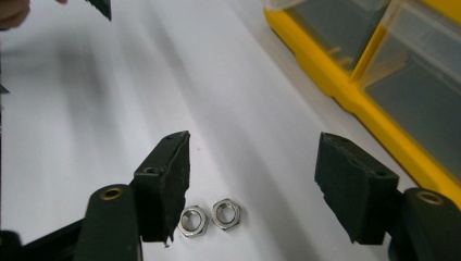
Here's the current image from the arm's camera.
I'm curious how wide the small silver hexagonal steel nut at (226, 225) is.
22 mm
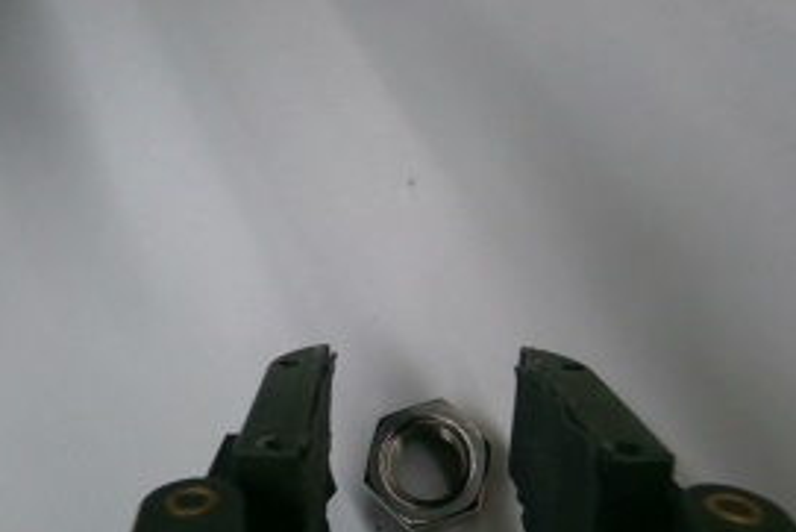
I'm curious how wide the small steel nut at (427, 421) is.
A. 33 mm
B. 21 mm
B
